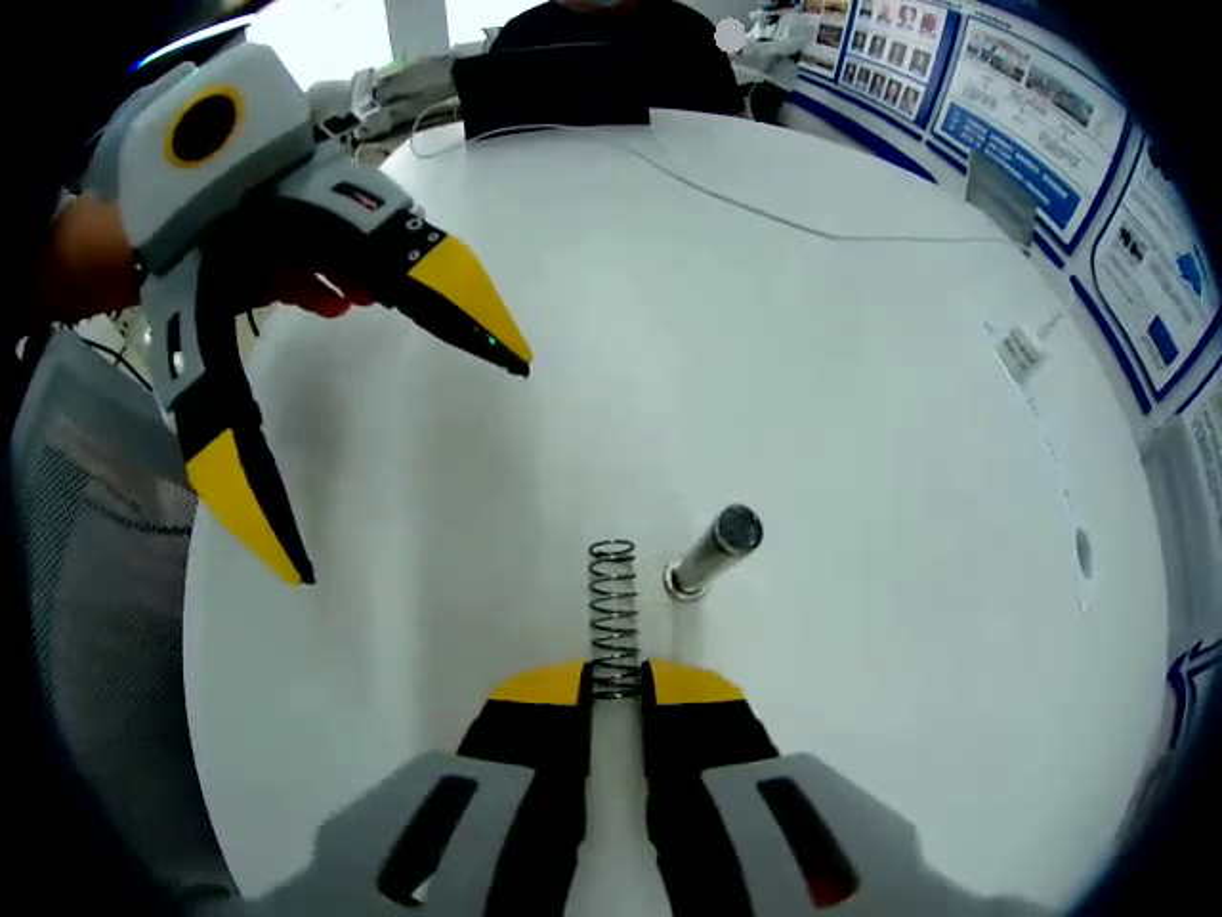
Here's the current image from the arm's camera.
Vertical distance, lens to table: 14cm
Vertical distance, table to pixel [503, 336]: 6cm
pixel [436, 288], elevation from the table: 7cm
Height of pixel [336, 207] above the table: 10cm
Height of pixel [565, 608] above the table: 0cm
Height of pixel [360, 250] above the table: 8cm
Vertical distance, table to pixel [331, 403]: 0cm
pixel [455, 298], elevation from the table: 7cm
